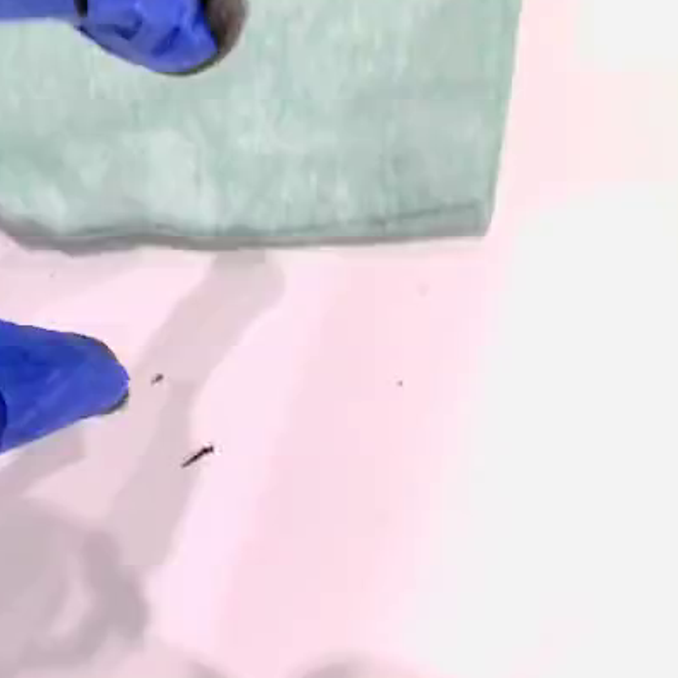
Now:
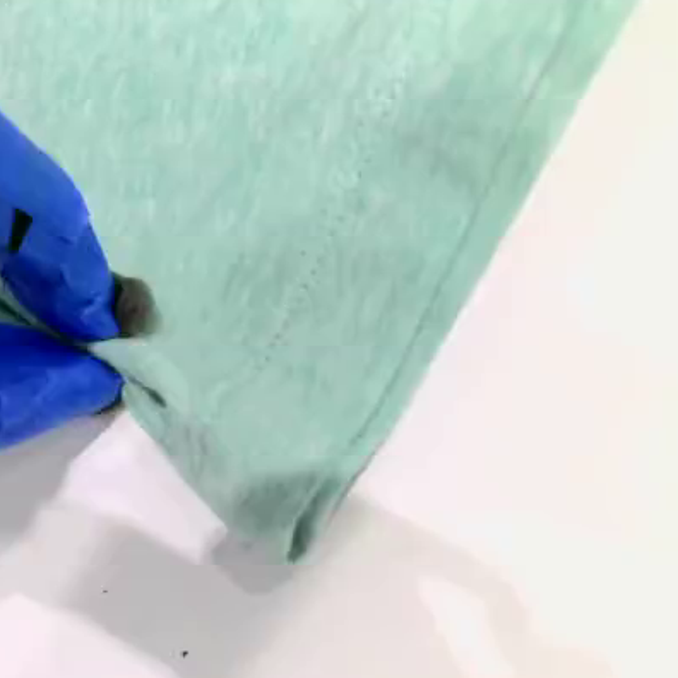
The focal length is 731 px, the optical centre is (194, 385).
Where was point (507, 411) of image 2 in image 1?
[525, 198]
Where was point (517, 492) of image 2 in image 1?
[559, 250]
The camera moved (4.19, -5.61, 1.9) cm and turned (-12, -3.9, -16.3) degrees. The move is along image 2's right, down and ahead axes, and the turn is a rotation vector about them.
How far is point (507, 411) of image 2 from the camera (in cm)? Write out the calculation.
Same point in image 1: (525, 198)
Lens distortion: too large to triangulate
Depth ≈ 12.2 cm
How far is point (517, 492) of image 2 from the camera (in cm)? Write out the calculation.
Same point in image 1: (559, 250)
Lens distortion: too large to triangulate
Depth ≈ 12.1 cm
